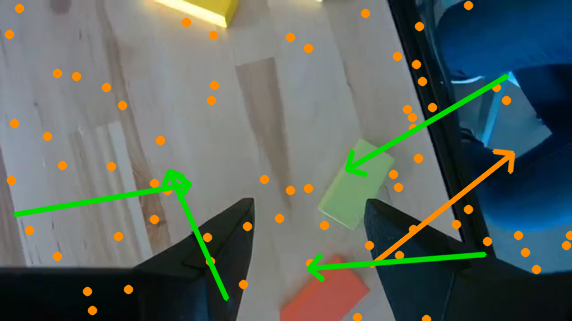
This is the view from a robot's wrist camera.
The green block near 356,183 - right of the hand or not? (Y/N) Y
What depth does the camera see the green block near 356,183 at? 8.3 inches
